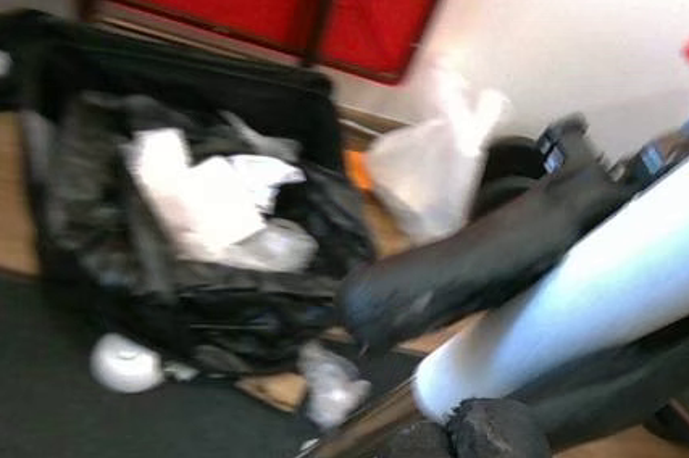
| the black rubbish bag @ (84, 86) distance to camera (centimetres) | 91.9 |
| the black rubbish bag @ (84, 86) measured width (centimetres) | 45.5 |
